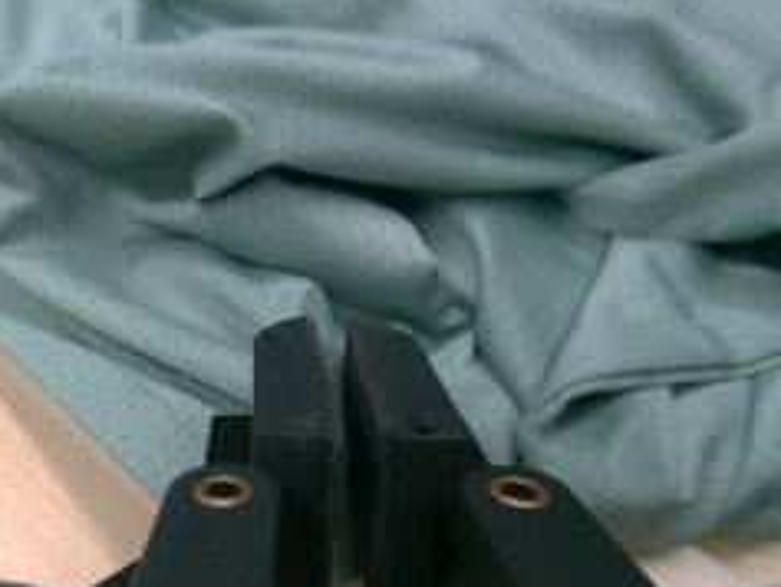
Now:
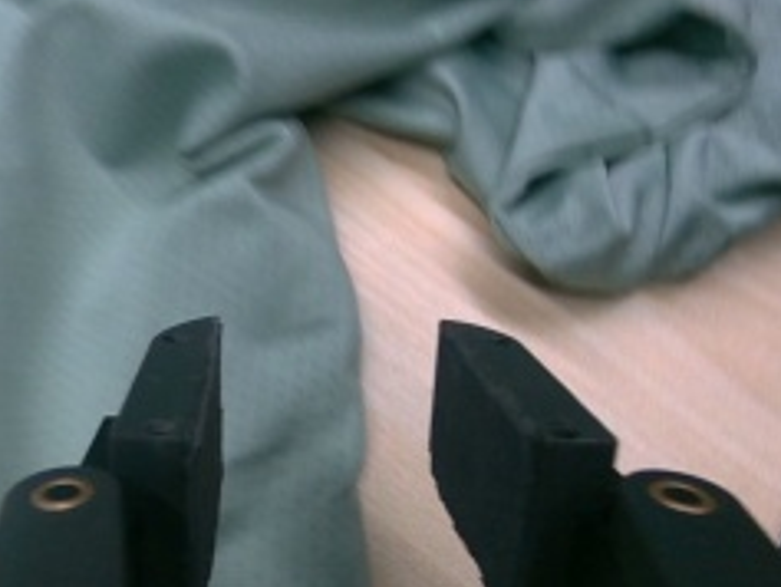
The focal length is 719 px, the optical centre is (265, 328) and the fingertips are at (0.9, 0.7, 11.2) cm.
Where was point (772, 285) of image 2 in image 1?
out of view
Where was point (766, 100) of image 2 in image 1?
out of view
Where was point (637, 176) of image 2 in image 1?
[711, 420]
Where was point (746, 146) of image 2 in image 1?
out of view
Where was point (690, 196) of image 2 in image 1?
[773, 453]
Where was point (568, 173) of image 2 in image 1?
[625, 397]
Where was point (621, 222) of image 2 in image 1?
[681, 479]
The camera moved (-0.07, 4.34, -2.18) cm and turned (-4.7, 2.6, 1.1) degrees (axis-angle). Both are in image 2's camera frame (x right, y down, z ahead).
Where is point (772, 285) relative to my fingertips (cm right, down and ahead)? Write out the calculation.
In image 1: out of view, so can't triangulate
Depth ≈ 15.7 cm
Right of the camera = (x - centre x) * depth / focal length = (772 - 265) * 15.7 / 719 = 11.1 cm
Down from the camera = (y - centre y) * depth / focal length = (285 - 328) * 15.7 / 719 = -0.9 cm
From the fingertips = (right, down, depth) - fingertips = (11.1, -0.9, 15.7) - (0.9, 0.7, 11.2) = (10.2, -1.6, 4.5) cm
Would the fingertips close on that exact spot? no
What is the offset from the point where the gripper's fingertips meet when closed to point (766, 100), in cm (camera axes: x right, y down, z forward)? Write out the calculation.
In image 1: out of view, so can't triangulate
Depth ≈ 17.0 cm
Right of the camera ≈ 12.0 cm
Down from the camera ≈ -5.5 cm
From the fingertips = (right, down, depth) - fingertips = (12.0, -5.5, 17.0) - (0.9, 0.7, 11.2) = (11.1, -6.2, 5.8) cm
Would the fingertips close on that exact spot? no
